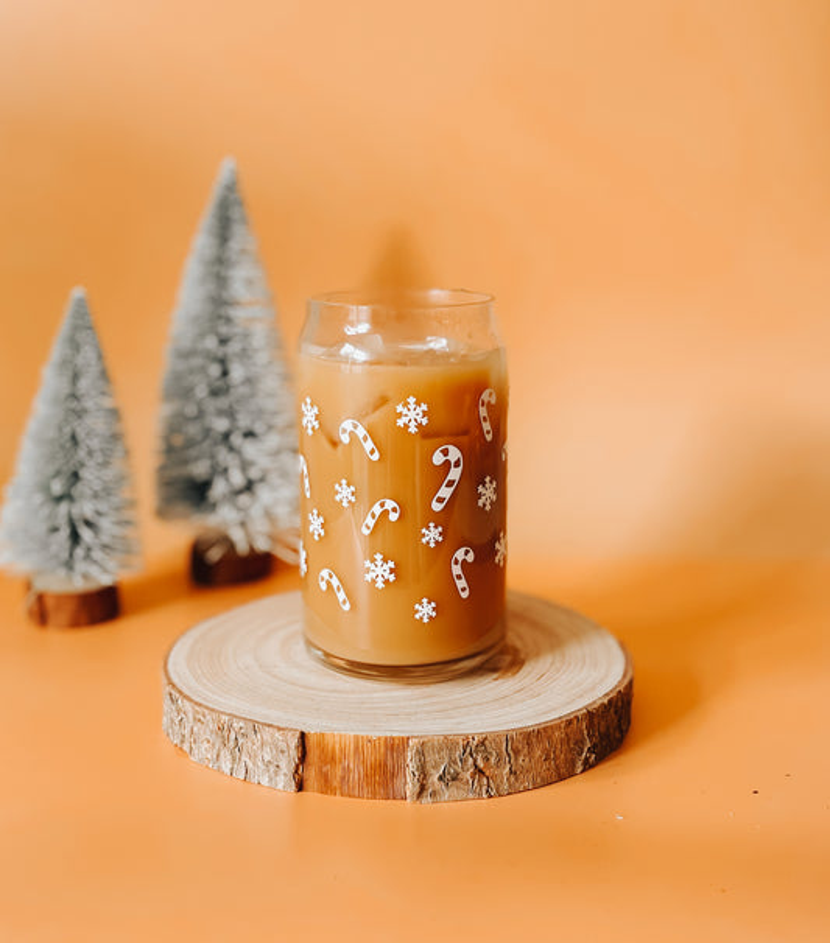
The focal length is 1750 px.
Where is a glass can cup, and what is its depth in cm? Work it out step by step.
Location: (404, 483)
Endpoints: (400, 293), (404, 679)
Size in pixels = √((404 − 400)² + (679 − 293)²) = 386 px
True size ≈ 13.4 cm
Depth = focal length × true size ÷ size in pixels = 1750 × 13.4 ÷ 386 = 60.8 cm
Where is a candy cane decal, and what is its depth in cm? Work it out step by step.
Location: (450, 475)
Endpoints: (441, 509), (452, 445)
Size in pixels = √((452 − 441)² + (509 − 445)²) = 65 px
True size ≈ 2.2 cm
Depth = focal length × true size ÷ size in pixels = 1750 × 2.2 ÷ 65 = 59.2 cm
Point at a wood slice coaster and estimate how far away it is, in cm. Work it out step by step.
Location: (397, 724)
Endpoints: (164, 710), (626, 710)
Size in pixels = 626 − 164 = 462 px
True size ≈ 15.6 cm
Depth = focal length × true size ÷ size in pixels = 1750 × 15.6 ÷ 462 = 59.1 cm
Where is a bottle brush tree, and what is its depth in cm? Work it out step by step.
Location: (226, 402)
Endpoints: (223, 162), (232, 579)
Size in pixels = √((232 − 223)² + (579 − 162)²) = 417 px
True size ≈ 18.4 cm
Depth = focal length × true size ÷ size in pixels = 1750 × 18.4 ÷ 417 = 77.2 cm
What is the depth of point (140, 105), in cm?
83.0
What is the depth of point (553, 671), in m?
0.62
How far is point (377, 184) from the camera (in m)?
0.83
